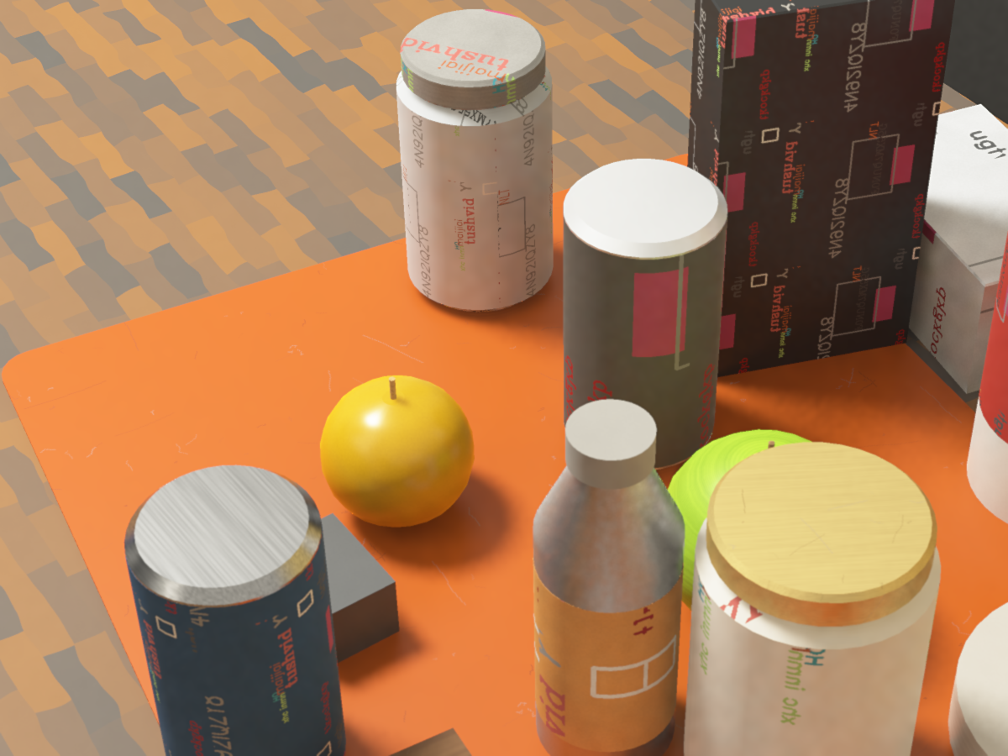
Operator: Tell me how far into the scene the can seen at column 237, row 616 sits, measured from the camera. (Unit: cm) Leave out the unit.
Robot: 65.4
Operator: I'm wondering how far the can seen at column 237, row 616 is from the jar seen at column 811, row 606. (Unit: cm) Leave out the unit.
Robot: 18.4
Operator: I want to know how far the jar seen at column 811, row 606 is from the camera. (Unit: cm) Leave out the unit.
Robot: 63.5
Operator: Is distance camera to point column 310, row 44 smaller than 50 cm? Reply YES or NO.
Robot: NO
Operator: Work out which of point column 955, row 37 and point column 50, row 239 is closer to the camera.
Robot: point column 50, row 239
